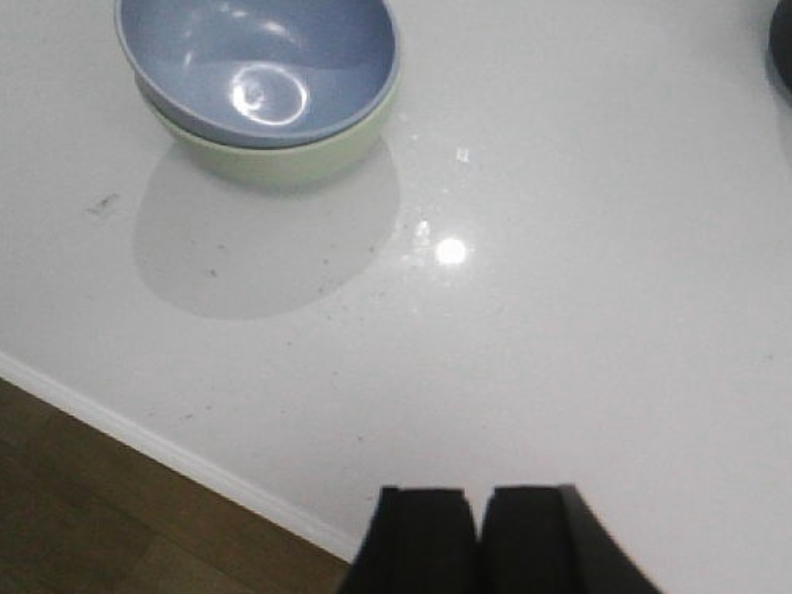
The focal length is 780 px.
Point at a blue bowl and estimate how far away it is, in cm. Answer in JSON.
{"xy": [253, 60], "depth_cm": 44.2}
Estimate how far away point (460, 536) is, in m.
0.098
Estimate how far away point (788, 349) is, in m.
0.405
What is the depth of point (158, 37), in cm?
39.9
